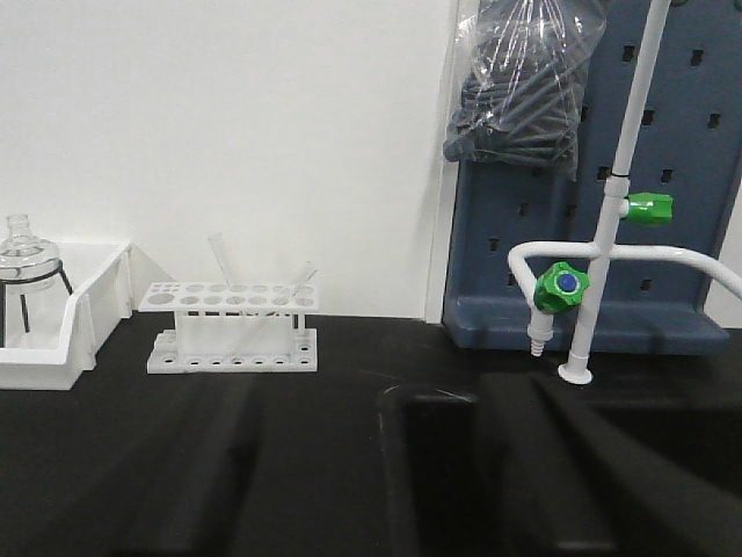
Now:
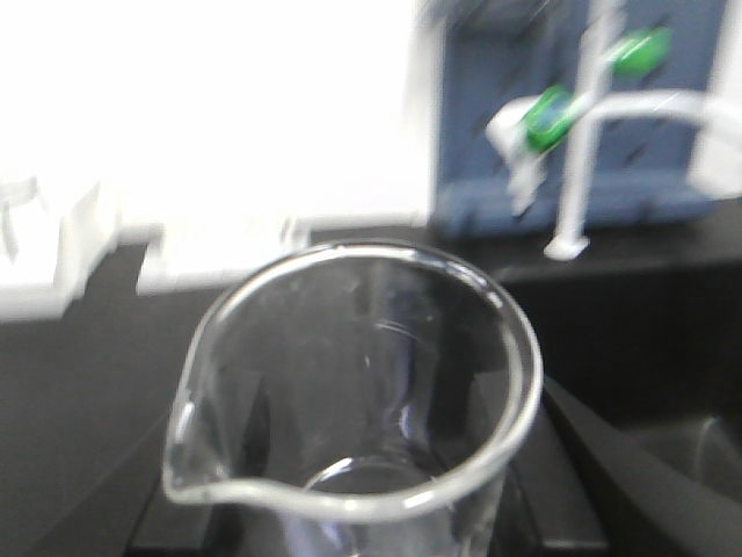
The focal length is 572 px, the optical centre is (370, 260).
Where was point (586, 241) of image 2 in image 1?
[594, 369]
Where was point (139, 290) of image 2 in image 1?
[149, 368]
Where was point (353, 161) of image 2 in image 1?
[371, 258]
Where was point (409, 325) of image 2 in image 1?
out of view
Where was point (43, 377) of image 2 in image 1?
[42, 462]
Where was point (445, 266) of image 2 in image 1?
moved
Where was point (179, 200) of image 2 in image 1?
[197, 277]
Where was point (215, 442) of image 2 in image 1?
out of view
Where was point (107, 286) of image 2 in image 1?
[116, 362]
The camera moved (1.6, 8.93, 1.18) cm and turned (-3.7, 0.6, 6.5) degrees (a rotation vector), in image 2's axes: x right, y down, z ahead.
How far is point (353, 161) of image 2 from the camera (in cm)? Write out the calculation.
Same point in image 1: (371, 258)
Lens distortion: small
With the camera's turn undone = (371, 258) rotated by (3.7, -0.6, -6.5) degrees = (363, 221)
Disparity in y = 221 − 161 = 60 px
Pixels from centre = 221 − 260 = -39 px
Depth = (focal length × move down − pixels from centre × move ahead) ÷ disparity = (572 × 8.93 − (-39) × 1.18) ÷ 60 = (5107.96 − (-46.02)) ÷ 60 = 5153.98 ÷ 60 = 85.9 cm
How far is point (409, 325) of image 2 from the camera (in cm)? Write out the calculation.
Same point in image 1: out of view, so can't triangulate
Estimated depth ≈ 12.6 cm
